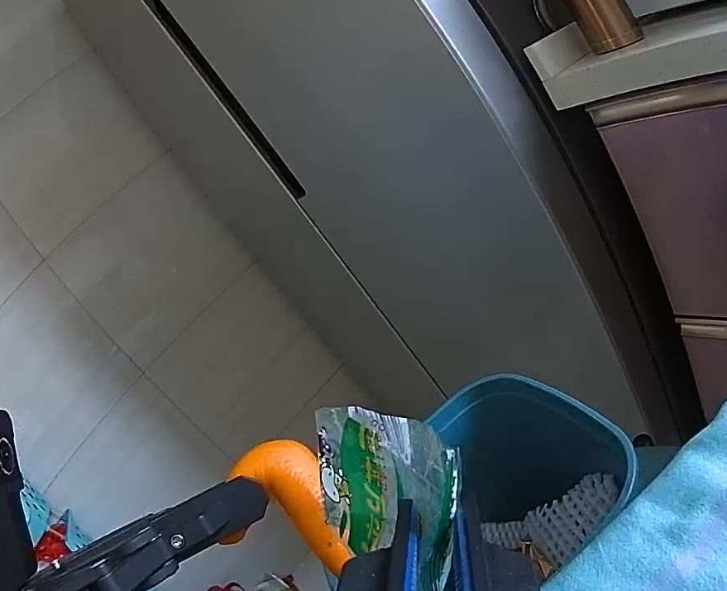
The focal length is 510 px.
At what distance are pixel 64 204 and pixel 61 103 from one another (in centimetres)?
26.9

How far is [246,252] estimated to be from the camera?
1273mm

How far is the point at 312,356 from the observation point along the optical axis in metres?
1.347

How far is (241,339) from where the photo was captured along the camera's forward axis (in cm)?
125.9

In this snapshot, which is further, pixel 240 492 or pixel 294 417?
pixel 294 417

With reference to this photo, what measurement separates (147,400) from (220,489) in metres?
1.071

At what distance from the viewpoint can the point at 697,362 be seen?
604 mm

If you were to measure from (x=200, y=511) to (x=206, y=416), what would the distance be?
110.1cm

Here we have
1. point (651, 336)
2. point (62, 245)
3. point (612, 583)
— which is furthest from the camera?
point (62, 245)

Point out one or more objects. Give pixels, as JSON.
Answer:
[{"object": "clear green-and-white snack wrapper", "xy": [383, 487]}]

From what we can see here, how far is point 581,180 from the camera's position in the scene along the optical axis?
0.573m

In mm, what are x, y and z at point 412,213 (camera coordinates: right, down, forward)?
(67, -118, 717)

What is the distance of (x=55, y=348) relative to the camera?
102.9cm

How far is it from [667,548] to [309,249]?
3.040 feet

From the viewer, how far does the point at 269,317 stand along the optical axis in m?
1.296

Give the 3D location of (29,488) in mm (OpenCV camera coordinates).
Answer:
(-765, 378, 899)

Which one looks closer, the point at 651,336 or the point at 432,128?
the point at 432,128

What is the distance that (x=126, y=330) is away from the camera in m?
1.119
